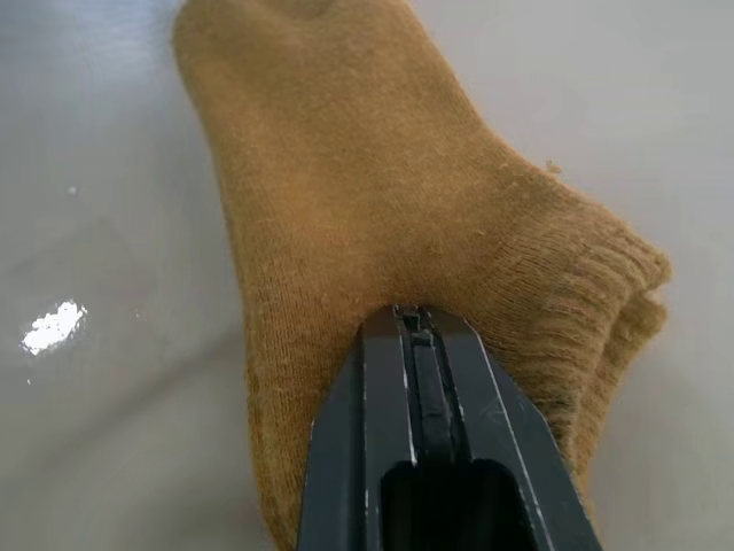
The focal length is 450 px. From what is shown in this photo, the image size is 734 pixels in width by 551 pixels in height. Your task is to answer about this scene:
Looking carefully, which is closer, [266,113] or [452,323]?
[452,323]

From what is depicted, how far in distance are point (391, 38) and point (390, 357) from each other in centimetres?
9.8

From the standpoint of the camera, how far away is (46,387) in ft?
0.332

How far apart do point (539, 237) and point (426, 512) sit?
58mm

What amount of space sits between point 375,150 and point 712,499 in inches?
3.95

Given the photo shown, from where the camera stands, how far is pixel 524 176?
103 millimetres

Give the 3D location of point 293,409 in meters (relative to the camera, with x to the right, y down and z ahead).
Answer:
(-0.012, 0.024, 0.080)

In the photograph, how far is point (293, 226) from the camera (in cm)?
10.0

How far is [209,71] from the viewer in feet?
0.426

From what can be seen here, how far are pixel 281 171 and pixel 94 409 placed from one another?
6.8 cm

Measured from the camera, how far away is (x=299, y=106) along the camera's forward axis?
4.74 inches

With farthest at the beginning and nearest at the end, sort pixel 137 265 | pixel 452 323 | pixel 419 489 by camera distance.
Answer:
pixel 137 265 > pixel 452 323 > pixel 419 489

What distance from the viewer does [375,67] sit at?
0.405 feet

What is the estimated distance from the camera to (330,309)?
0.092 metres

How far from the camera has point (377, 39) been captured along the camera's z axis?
0.127m

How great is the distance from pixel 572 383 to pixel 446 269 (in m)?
0.035

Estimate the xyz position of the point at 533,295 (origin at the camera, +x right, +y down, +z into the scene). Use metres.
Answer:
(0.033, 0.004, 0.086)

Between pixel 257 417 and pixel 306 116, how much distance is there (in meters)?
0.077

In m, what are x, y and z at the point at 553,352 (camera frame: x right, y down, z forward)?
(0.034, 0.014, 0.080)

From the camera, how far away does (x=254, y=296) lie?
0.298ft

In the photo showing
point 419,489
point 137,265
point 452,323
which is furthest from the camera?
point 137,265

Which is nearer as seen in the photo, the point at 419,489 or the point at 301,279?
the point at 419,489

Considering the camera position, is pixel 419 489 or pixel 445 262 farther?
pixel 445 262
